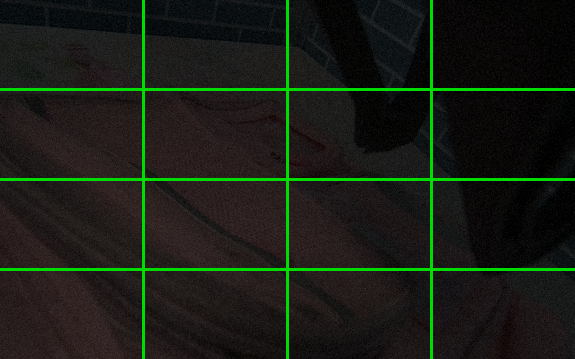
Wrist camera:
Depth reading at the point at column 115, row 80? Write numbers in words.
Forty-three centimetres.

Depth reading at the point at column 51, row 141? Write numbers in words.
Sixteen centimetres.

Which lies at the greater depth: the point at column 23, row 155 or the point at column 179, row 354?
The point at column 23, row 155.

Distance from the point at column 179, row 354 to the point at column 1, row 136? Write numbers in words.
Twelve centimetres.

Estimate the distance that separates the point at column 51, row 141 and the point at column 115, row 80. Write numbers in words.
Thirty centimetres.

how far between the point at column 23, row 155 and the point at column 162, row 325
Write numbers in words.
Ten centimetres.

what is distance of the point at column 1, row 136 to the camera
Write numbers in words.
Fifteen centimetres.

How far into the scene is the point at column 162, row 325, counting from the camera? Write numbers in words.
Nine centimetres.

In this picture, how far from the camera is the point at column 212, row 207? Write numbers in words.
Seventeen centimetres.

